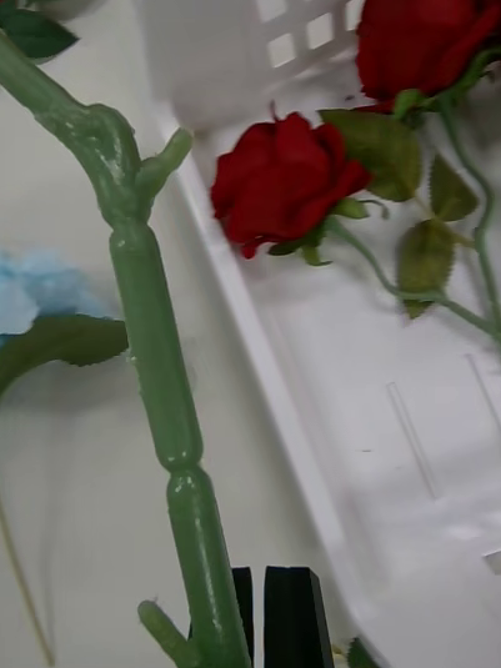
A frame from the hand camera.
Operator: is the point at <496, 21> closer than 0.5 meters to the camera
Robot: Yes
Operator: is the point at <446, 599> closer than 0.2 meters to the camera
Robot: No
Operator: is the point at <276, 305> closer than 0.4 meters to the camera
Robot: Yes
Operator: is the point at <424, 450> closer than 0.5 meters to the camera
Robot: Yes
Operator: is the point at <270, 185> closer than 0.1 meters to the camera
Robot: No
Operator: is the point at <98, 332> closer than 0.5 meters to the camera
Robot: Yes
